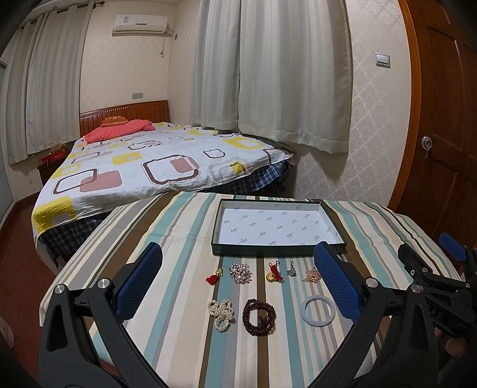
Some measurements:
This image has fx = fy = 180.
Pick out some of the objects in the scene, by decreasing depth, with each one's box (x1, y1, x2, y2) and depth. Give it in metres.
- red pillow: [100, 116, 128, 127]; 1.755 m
- red pillow: [83, 119, 155, 145]; 1.601 m
- grey curtain: [191, 0, 241, 129]; 1.404 m
- grey curtain: [238, 0, 352, 153]; 0.966 m
- bed: [32, 100, 293, 270]; 0.619 m
- green rectangular box: [211, 199, 347, 257]; 0.504 m
- pearl bracelet: [207, 299, 234, 332]; 0.263 m
- white jade bangle: [300, 295, 336, 327]; 0.253 m
- dark red bead bracelet: [242, 299, 276, 336]; 0.247 m
- bed: [40, 192, 459, 388]; 0.235 m

